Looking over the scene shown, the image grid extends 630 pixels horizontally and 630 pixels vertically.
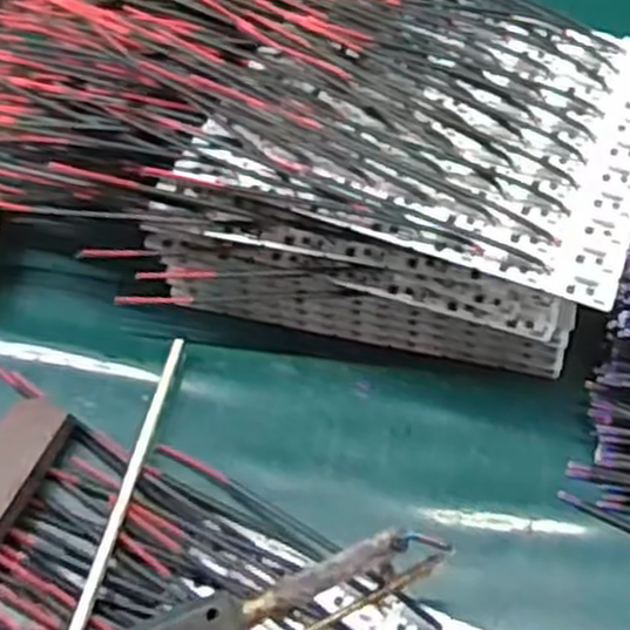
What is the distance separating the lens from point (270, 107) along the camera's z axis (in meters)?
0.52

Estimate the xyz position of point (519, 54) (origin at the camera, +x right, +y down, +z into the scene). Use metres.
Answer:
(0.125, -0.159, 0.533)

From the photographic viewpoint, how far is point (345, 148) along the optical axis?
1.642 feet

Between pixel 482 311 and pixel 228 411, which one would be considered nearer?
pixel 482 311

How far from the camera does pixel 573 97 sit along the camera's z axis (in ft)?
1.68

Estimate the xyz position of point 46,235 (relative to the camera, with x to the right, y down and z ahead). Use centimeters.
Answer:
(-16.8, -5.4, 60.6)

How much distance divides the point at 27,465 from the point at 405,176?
24.8 centimetres

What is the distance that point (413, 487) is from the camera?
0.52 metres

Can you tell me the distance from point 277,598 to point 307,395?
153 mm

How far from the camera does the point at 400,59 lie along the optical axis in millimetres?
529

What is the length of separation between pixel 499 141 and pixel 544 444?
0.18m

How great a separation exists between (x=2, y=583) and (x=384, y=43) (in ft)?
1.16

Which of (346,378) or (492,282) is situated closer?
(492,282)

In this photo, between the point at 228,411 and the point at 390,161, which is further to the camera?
the point at 228,411

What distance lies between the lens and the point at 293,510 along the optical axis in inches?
20.44

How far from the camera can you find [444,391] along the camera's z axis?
0.55 meters

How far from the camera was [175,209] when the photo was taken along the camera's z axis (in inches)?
20.62

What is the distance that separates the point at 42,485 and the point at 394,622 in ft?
0.66

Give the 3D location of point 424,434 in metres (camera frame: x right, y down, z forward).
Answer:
(0.064, 0.067, 0.534)

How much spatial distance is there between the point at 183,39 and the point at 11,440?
0.792ft

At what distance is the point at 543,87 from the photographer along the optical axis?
1.697 ft
